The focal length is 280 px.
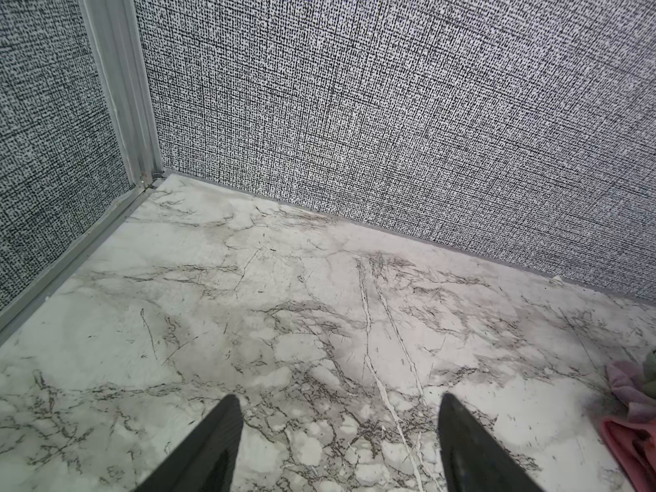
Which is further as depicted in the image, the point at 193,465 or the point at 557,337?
the point at 557,337

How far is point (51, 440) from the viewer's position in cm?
22.0

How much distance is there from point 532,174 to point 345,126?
1.067ft

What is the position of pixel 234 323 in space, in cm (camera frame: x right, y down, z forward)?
(-10.7, 8.5, 32.0)

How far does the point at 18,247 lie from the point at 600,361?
2.650 ft

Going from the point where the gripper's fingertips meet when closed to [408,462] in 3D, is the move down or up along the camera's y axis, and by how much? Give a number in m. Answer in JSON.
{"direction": "down", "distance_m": 0.145}

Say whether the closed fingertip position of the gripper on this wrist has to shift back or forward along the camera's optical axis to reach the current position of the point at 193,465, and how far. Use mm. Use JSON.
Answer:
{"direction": "back", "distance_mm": 29}

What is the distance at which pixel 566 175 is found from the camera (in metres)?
0.454

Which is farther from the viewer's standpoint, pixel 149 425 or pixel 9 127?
pixel 9 127

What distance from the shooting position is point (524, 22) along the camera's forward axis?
1.132 ft

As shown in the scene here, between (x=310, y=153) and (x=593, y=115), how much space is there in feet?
1.410

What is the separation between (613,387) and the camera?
37.6 centimetres

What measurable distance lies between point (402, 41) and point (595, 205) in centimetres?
43.7

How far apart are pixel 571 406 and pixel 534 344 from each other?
84mm

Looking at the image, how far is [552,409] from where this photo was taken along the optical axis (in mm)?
336

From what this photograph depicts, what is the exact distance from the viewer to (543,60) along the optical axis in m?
0.366

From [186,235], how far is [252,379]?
21.8 centimetres

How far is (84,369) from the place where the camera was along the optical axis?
0.843 feet

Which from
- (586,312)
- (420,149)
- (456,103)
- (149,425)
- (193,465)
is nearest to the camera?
(193,465)

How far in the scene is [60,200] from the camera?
14.44 inches

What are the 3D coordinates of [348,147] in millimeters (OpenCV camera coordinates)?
(36, -153, 463)

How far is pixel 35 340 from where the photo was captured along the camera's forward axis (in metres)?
0.264

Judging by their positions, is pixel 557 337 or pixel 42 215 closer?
pixel 42 215

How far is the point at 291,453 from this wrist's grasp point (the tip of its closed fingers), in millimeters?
199

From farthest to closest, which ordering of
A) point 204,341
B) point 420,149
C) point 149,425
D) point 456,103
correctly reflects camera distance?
1. point 420,149
2. point 456,103
3. point 204,341
4. point 149,425

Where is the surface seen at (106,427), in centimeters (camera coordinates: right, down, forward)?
(-18.5, 14.1, 23.2)

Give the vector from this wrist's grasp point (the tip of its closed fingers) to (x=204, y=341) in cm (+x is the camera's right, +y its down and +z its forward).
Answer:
(-13.4, 4.4, 20.5)
